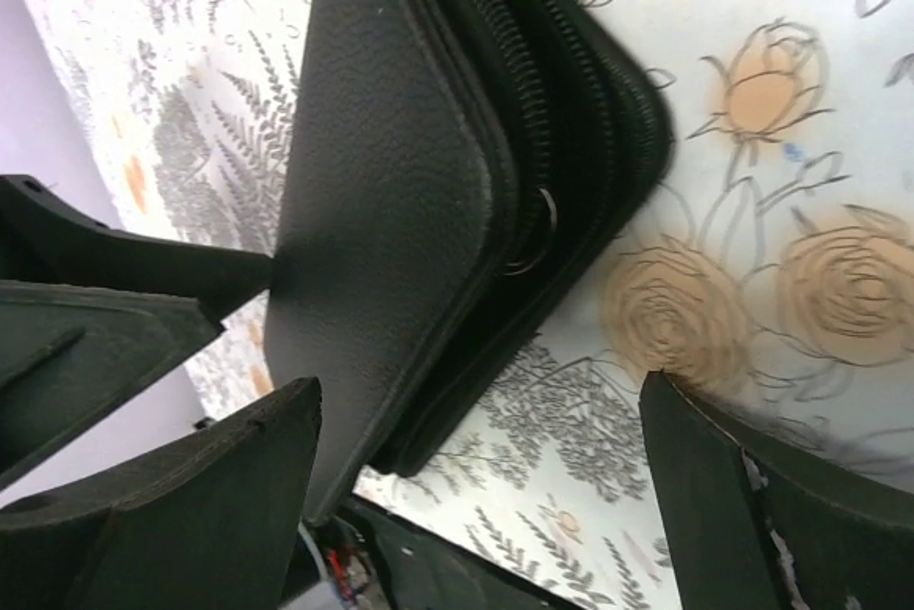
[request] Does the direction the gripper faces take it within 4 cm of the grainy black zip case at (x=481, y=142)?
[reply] nope
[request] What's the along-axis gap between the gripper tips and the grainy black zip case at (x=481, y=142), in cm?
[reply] 0.5 cm
